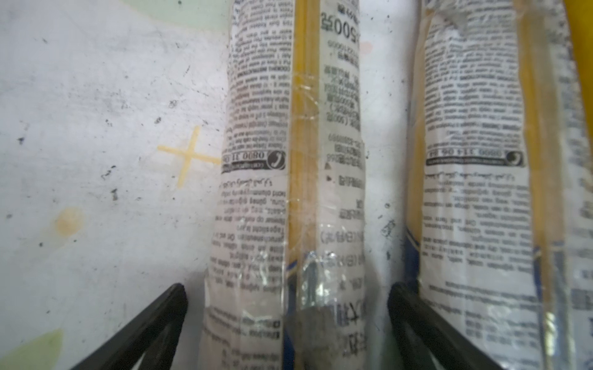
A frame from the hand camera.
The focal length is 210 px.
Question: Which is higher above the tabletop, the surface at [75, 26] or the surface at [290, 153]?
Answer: The one that's higher is the surface at [290, 153].

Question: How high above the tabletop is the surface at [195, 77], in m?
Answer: Measured up from the tabletop, the surface at [195, 77] is at 0.00m.

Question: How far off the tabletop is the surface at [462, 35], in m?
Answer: The surface at [462, 35] is 0.03m above the tabletop.

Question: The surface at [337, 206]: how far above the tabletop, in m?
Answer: The surface at [337, 206] is 0.03m above the tabletop.

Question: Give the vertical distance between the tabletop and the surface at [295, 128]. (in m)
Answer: Measured up from the tabletop, the surface at [295, 128] is at 0.04m.

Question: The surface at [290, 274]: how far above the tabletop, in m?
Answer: The surface at [290, 274] is 0.04m above the tabletop.

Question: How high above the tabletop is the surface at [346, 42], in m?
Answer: Measured up from the tabletop, the surface at [346, 42] is at 0.03m.

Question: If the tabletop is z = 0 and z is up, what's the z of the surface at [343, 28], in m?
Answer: The surface at [343, 28] is 0.03m above the tabletop.

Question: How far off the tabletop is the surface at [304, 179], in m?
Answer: Measured up from the tabletop, the surface at [304, 179] is at 0.04m.

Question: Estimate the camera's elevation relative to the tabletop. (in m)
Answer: The camera is 0.11m above the tabletop.

